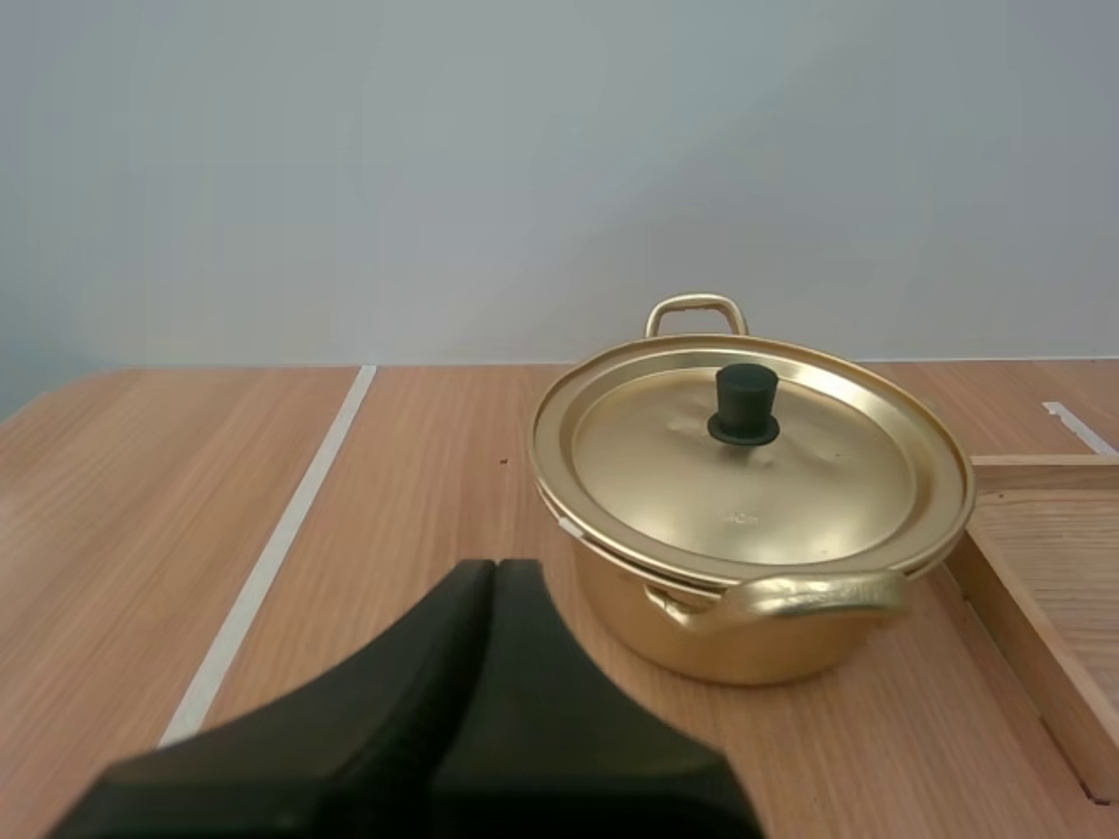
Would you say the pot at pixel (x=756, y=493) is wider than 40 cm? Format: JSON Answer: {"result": false}
